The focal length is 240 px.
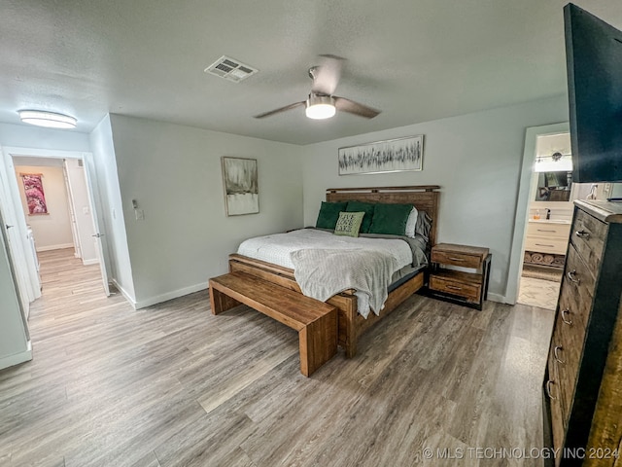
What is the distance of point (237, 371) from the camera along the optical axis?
203 centimetres

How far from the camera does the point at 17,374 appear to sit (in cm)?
205

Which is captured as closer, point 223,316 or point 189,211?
point 223,316

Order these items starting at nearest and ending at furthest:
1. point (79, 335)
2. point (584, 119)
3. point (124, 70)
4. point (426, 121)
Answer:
point (584, 119) < point (124, 70) < point (79, 335) < point (426, 121)

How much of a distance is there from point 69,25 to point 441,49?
2.23m

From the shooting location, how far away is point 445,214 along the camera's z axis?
3.43m

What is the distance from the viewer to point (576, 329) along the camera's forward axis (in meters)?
1.03

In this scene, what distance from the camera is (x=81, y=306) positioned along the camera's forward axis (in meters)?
3.25

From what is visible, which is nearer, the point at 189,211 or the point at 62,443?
the point at 62,443

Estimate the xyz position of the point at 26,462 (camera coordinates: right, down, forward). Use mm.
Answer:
(-1598, 1286, 1357)

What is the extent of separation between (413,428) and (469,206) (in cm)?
276

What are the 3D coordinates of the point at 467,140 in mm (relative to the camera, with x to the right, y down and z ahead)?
(2042, -1208, 3143)

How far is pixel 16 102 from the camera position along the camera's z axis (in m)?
2.37

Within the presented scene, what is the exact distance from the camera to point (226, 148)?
12.5ft

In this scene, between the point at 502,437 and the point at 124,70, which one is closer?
the point at 502,437

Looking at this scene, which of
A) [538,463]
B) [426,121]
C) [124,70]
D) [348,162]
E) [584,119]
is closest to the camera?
[584,119]

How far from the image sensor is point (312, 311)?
210 cm

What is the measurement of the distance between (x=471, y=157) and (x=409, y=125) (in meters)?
0.98

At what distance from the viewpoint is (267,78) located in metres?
2.01

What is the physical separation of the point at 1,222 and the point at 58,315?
4.87 ft

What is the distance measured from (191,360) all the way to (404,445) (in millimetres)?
1790

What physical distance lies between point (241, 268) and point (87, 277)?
11.0ft

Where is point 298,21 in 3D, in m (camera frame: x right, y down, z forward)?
(-0.07, -1.18, 1.35)
